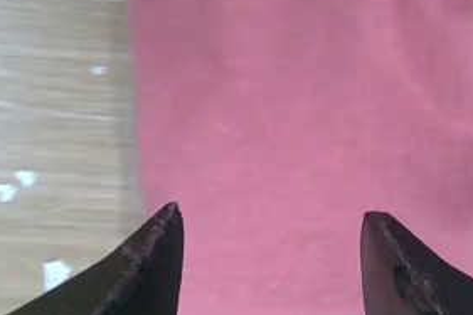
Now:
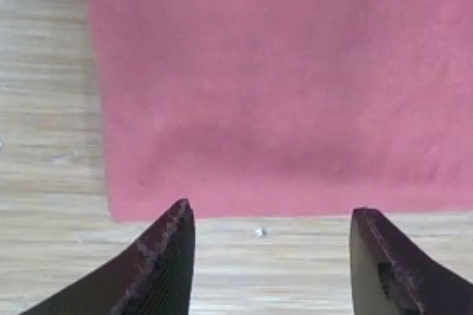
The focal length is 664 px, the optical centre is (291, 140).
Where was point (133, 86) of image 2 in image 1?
hidden
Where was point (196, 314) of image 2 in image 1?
out of view
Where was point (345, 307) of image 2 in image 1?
out of view
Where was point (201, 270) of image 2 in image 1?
out of view
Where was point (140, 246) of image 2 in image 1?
on the gripper
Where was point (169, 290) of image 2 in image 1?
on the gripper
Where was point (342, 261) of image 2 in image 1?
out of view
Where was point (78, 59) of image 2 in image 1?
[130, 214]
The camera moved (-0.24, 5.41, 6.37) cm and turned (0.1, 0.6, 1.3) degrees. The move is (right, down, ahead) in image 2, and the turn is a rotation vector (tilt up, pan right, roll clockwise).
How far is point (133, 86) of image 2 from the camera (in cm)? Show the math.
In image 1: hidden, so can't triangulate
Depth by eye: about 19.5 cm
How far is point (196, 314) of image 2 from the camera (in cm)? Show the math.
In image 1: out of view, so can't triangulate
Depth by eye: about 23.8 cm
